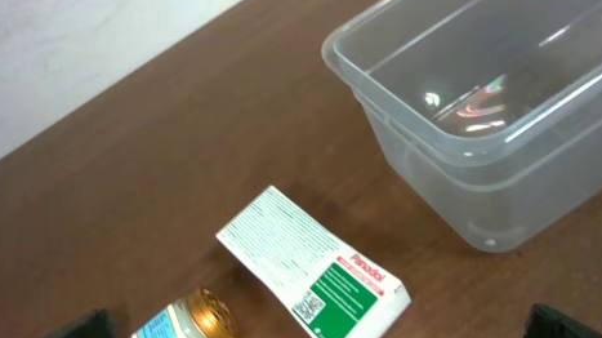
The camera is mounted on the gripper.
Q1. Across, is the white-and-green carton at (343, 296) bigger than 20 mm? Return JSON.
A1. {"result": true}

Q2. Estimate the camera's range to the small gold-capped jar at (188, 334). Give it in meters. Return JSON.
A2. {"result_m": 0.223}

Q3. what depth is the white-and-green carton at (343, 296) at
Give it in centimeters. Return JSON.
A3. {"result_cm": 21.3}

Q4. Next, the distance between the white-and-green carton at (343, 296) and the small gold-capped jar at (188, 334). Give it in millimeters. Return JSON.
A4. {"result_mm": 86}

